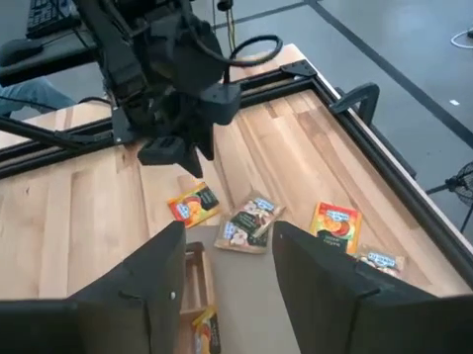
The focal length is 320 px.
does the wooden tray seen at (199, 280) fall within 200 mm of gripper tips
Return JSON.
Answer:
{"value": false}
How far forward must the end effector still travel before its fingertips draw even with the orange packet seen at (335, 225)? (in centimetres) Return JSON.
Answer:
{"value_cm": 32.3}
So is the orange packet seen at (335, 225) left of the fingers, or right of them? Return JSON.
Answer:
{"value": "right"}
